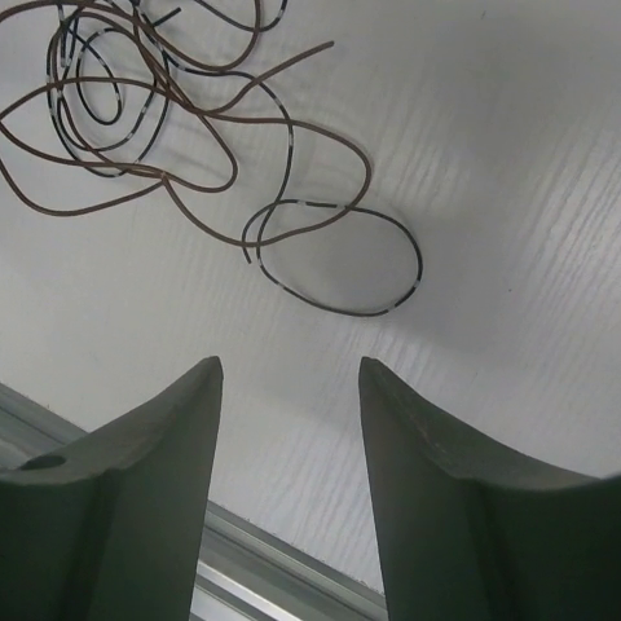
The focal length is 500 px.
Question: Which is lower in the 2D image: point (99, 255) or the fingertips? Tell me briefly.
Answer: The fingertips are lower in the 2D image.

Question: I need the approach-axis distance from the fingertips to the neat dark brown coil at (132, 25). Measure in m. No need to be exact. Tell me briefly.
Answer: 0.15 m along the approach axis.

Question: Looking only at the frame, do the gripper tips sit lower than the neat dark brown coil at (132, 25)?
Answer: Yes.

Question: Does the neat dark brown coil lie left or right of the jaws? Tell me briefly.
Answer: From what I can see, left.

